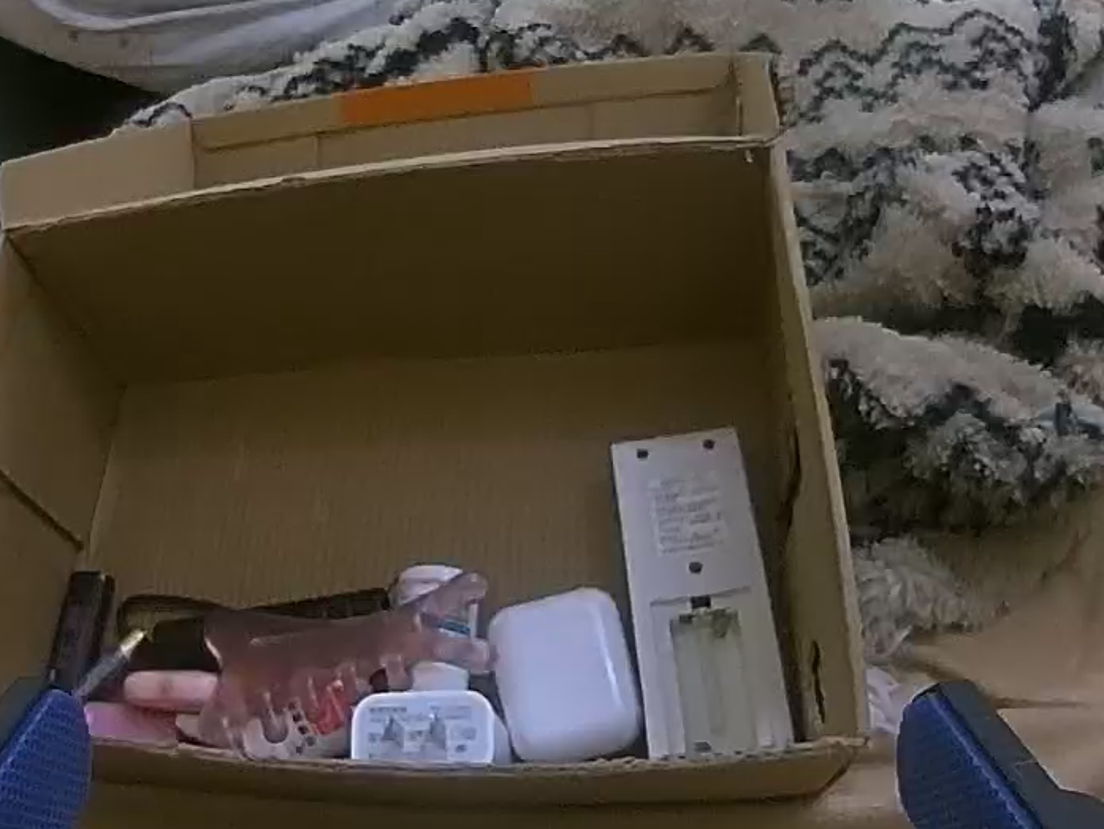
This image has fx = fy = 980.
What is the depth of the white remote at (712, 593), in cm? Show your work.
Actual size ≈ 4.4 cm
Opposite edges: (630, 606), (768, 585)
Size in pixels = √((768 - 630)² + (606 - 585)²) = 140 px
Depth = focal length · actual size / size in pixels = 980 · 4.4 / 140 = 30.8 cm
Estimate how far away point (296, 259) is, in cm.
34.2
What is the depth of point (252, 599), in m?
0.346
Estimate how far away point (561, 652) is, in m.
0.297
